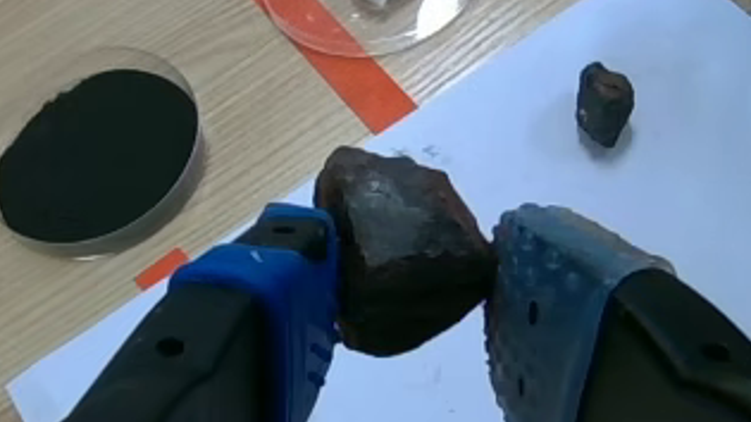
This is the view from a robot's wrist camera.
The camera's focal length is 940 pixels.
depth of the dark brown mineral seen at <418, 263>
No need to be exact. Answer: 13 cm.
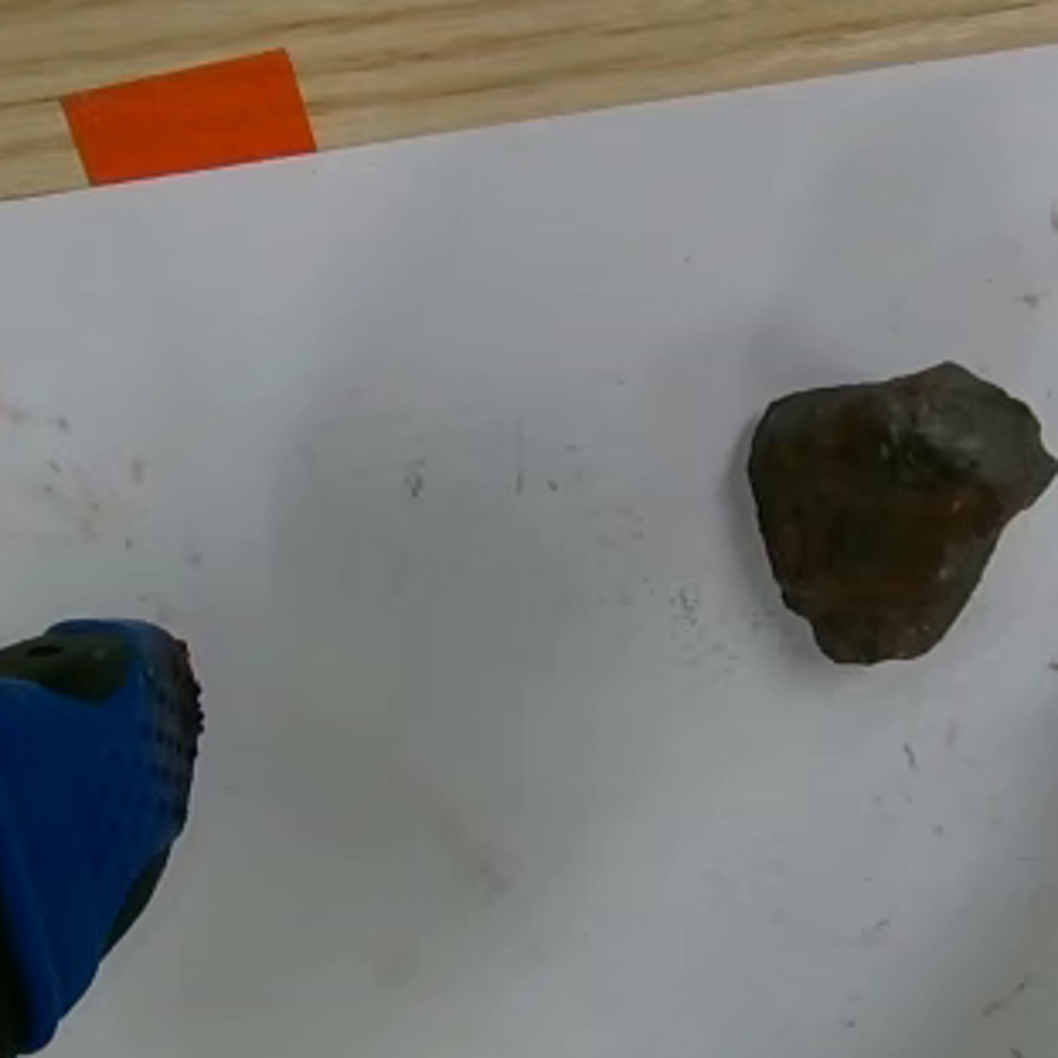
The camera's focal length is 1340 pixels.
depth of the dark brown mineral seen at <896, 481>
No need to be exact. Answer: 11 cm.
